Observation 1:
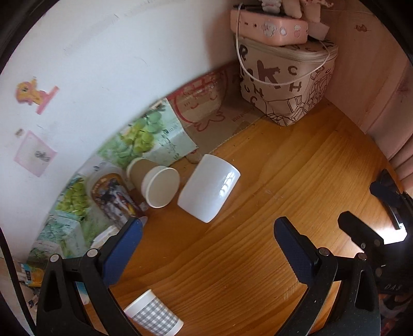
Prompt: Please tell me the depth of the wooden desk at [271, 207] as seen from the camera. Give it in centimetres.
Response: approximately 24.3 centimeters

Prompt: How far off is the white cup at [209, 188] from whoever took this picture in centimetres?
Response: approximately 22.5 centimeters

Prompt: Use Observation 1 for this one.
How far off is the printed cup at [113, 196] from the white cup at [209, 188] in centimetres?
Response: approximately 16.6 centimeters

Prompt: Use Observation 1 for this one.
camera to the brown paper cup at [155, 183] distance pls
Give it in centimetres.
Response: approximately 23.5 centimeters

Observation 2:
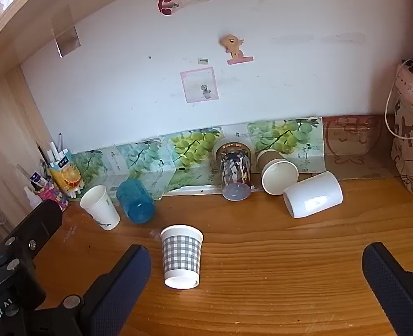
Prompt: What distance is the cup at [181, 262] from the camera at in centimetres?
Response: approximately 36.3 centimeters

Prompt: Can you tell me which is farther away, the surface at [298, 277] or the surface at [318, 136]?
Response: the surface at [318, 136]

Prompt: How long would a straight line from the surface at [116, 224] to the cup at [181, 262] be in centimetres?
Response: approximately 26.9 centimeters

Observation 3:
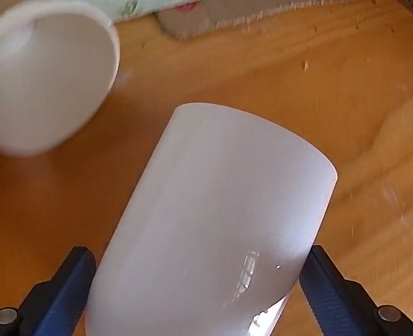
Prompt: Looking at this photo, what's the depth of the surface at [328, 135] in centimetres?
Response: approximately 14.0 centimeters

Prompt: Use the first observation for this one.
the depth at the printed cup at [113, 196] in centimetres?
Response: approximately 23.7 centimeters

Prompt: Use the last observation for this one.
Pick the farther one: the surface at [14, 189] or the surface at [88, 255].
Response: the surface at [14, 189]

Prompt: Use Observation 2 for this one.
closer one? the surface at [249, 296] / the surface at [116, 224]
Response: the surface at [249, 296]

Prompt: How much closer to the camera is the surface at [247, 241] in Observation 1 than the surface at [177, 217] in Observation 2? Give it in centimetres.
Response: 29.9 centimeters

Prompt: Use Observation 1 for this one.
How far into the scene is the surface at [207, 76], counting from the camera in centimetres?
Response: approximately 26.8 centimeters

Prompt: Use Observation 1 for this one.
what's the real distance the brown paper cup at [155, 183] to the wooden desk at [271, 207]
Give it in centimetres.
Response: approximately 19.2 centimeters

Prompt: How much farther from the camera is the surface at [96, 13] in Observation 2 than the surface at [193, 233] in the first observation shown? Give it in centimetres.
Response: 20.7 centimeters

